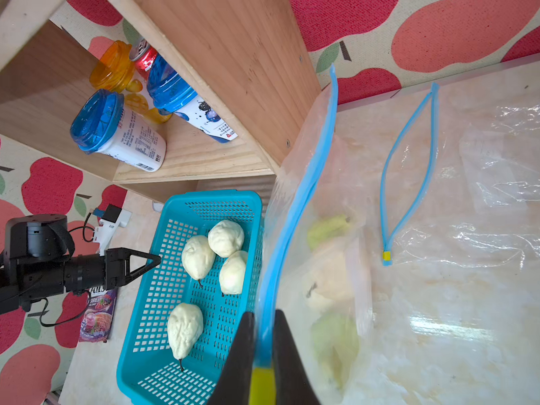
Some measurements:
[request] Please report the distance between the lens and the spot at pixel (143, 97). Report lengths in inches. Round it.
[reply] 15 in.
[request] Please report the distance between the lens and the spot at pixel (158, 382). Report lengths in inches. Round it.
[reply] 16 in.
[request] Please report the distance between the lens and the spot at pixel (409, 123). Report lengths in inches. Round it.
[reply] 17 in.
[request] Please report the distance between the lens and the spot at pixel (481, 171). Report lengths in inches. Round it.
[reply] 14 in.
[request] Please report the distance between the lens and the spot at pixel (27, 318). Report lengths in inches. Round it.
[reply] 24 in.
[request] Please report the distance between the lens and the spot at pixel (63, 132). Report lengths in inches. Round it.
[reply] 15 in.
